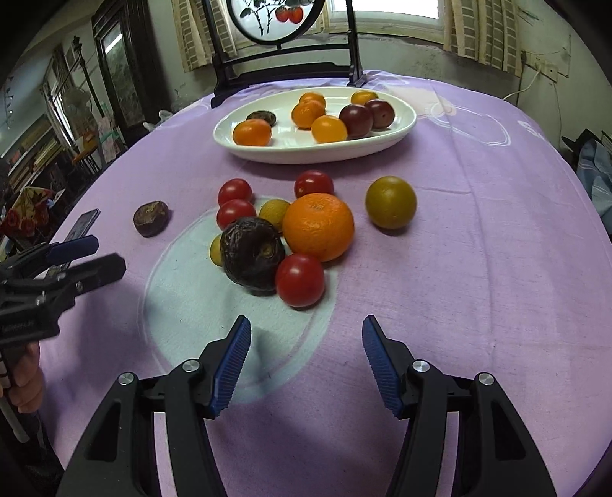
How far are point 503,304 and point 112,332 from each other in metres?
0.301

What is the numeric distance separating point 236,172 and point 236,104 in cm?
30.2

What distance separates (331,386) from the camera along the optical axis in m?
0.110

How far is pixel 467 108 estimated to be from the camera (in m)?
0.288

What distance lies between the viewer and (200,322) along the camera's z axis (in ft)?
0.462

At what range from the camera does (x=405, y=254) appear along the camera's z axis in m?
0.152

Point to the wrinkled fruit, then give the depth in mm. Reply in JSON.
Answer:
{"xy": [253, 254], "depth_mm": 133}

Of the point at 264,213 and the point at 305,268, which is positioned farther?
the point at 264,213

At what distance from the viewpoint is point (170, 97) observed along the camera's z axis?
1.153m

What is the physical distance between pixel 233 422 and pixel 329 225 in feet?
0.408

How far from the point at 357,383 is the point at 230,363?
0.066 m

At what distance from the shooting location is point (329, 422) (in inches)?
3.88

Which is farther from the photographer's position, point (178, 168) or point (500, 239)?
point (178, 168)

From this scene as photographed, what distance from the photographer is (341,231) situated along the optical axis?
135 millimetres

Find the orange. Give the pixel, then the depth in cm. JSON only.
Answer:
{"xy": [318, 226], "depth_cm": 13.4}

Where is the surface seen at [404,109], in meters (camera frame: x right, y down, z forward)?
(0.129, -0.199, 0.244)

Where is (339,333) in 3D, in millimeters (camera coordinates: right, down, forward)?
(18, 41, 127)

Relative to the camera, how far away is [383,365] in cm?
8.3

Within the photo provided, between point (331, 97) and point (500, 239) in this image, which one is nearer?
point (500, 239)
